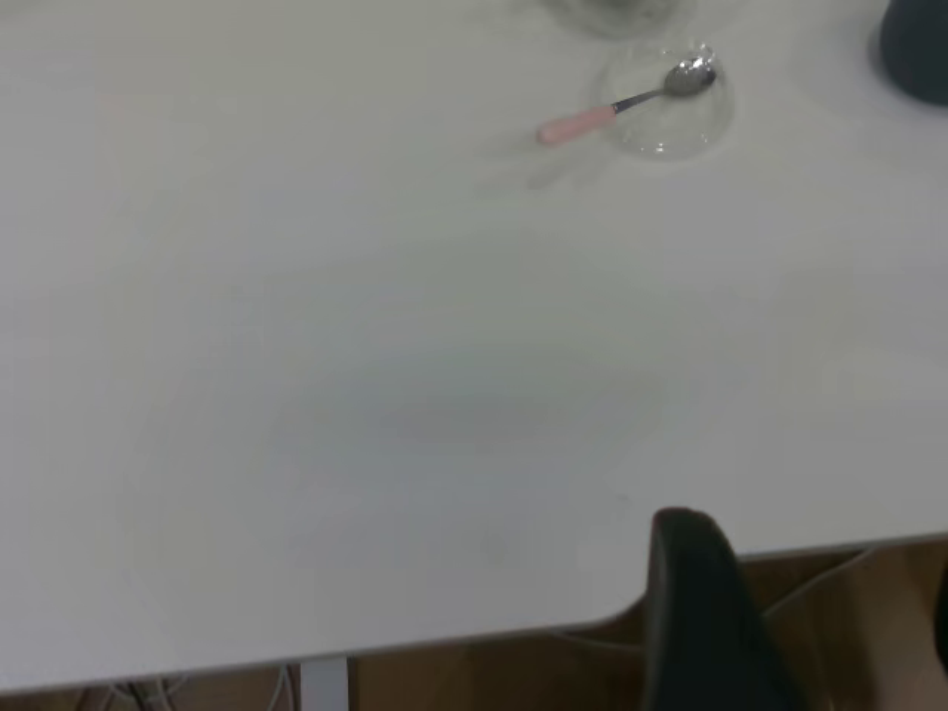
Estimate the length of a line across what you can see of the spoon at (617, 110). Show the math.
True size ≈ 12.3 cm
Edges: (545, 143), (713, 67)
Apparent size = sqrt((713 - 545)^2 + (143 - 67)^2) = 184 px
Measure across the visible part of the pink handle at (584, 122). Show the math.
True size ≈ 5.1 cm
Edges: (537, 138), (613, 113)
Apparent size = sqrt((613 - 537)^2 + (138 - 113)^2) = 80 px
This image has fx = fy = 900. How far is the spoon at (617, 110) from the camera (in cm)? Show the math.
Depth = focal length * true size / apparent size = 900 * 12.3 / 184 = 60.2 cm
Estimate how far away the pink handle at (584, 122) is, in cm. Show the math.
Depth = focal length * true size / apparent size = 900 * 5.1 / 80 = 57.4 cm
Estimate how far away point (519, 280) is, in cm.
53.2
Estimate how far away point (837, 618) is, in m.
1.353
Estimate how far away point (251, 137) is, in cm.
57.9
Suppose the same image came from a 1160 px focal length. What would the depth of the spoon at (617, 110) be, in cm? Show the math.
Depth = focal length * true size / apparent size = 1160 * 12.3 / 184 = 77.5 cm
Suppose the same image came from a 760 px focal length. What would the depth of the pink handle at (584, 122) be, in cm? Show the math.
Depth = focal length * true size / apparent size = 760 * 5.1 / 80 = 48.4 cm
